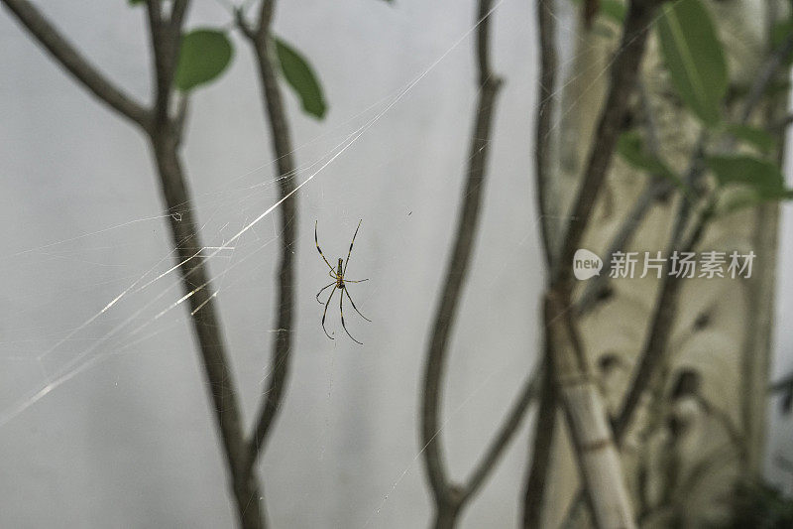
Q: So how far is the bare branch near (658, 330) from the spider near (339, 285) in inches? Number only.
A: 16.5
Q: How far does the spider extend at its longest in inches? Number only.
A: 3.6
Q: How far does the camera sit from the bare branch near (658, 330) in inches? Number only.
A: 33.5
